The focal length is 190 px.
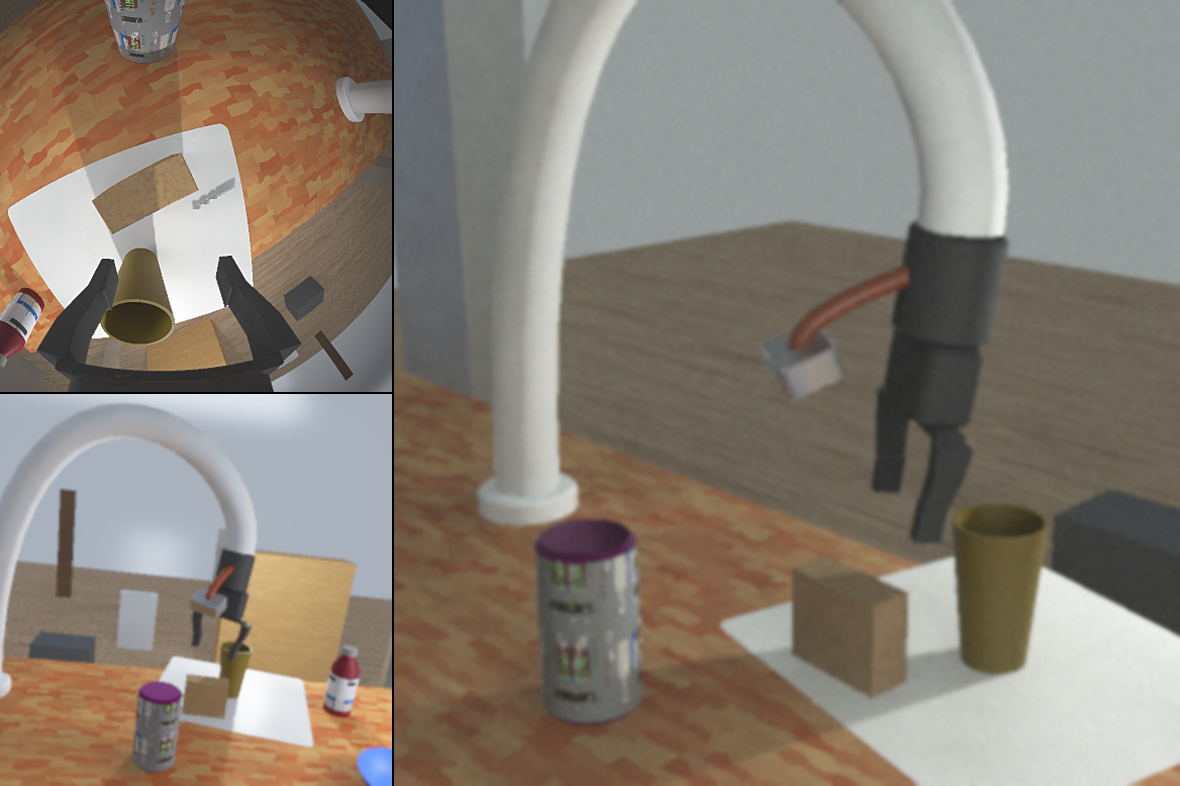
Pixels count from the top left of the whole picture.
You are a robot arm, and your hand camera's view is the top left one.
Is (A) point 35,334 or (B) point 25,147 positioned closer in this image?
(B) point 25,147

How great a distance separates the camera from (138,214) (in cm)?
14.4

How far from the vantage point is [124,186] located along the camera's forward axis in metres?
0.137

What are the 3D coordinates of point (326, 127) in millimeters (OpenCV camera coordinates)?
(226, -125, 255)

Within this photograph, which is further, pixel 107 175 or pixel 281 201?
pixel 281 201

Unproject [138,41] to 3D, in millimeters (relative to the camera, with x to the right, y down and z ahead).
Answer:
(-45, -149, 127)

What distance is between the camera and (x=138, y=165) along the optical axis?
202 millimetres

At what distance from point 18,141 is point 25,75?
96mm

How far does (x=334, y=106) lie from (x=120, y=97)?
349mm

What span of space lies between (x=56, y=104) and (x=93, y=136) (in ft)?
0.231

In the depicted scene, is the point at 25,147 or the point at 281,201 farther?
the point at 281,201

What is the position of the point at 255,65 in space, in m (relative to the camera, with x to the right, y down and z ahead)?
(0.088, -0.183, 0.209)

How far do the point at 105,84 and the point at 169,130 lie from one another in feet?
0.315

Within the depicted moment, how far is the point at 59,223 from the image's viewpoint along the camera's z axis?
0.619 feet

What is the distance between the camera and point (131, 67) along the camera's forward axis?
176 millimetres

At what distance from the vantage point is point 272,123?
23.0 centimetres

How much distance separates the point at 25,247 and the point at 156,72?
0.294 metres

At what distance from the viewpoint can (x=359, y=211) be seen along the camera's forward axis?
4.799 ft

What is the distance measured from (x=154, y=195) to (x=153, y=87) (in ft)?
0.443

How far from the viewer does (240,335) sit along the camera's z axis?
1.412 m

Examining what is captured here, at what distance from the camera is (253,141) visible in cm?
22.9
